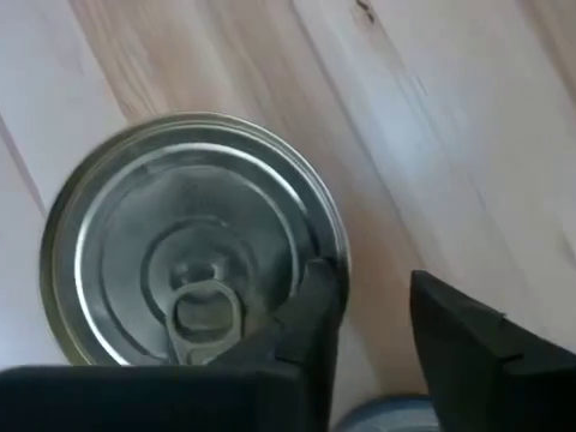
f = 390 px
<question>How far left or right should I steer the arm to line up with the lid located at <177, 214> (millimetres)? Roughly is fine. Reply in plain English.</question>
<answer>Compared with the fingertips, the lid located at <177, 214> sits off to the side by 70 mm to the left.</answer>
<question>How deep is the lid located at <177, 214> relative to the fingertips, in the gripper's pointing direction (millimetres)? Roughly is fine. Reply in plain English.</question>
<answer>The fingertips would draw level with the lid located at <177, 214> after a forward move of 37 mm.</answer>
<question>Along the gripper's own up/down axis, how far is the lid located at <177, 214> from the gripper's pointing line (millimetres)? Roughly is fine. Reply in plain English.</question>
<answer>In the gripper's frame, the lid located at <177, 214> sits relative to its pointing line, up or down, at 8 mm up.</answer>
